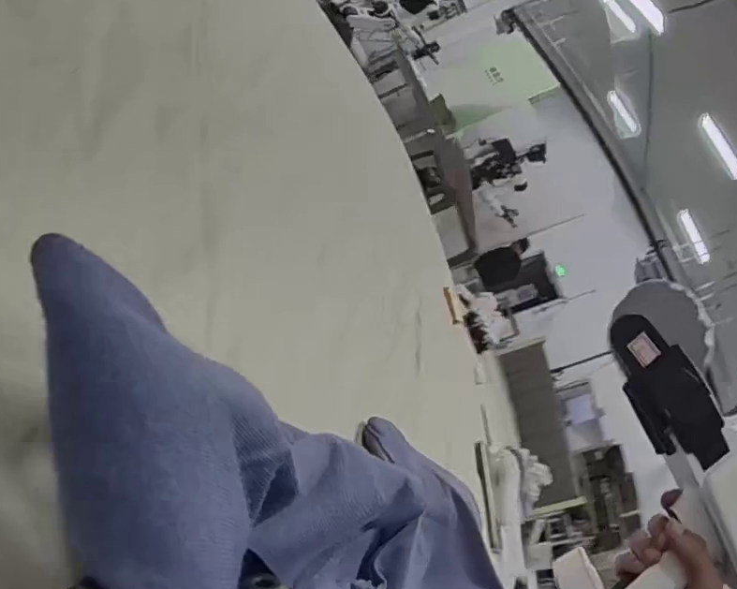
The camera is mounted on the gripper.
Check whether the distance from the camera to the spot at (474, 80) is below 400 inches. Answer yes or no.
Yes.
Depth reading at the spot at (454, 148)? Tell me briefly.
That's 110.9 inches.
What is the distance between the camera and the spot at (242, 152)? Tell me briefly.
11.4 inches or so.
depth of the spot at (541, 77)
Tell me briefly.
210.2 inches.
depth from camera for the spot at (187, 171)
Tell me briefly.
I'd estimate 8.6 inches.
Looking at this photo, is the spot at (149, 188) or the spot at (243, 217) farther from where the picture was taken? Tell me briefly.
the spot at (243, 217)
